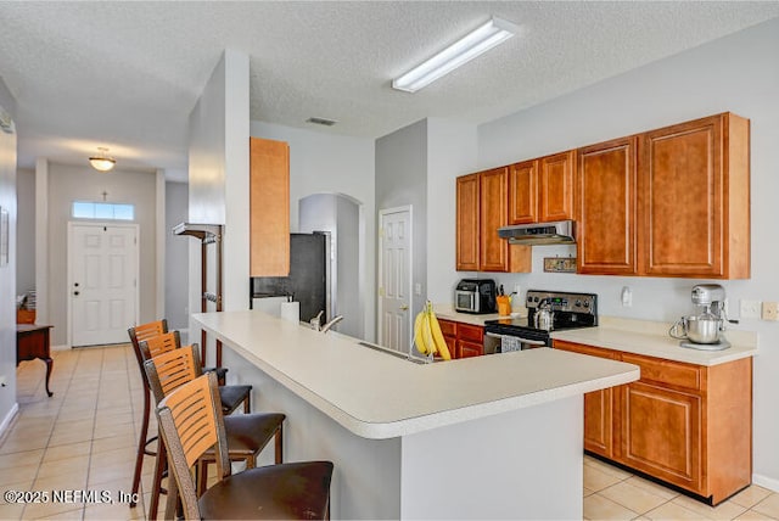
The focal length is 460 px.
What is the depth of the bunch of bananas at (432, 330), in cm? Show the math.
Endpoints: (427, 301), (449, 360)
Actual size ~ 31.8 cm
Size in the image = sqrt((449 - 427)**2 + (360 - 301)**2) = 63 px
Depth = focal length * actual size / size in the image = 460 * 31.8 / 63 = 232.2 cm
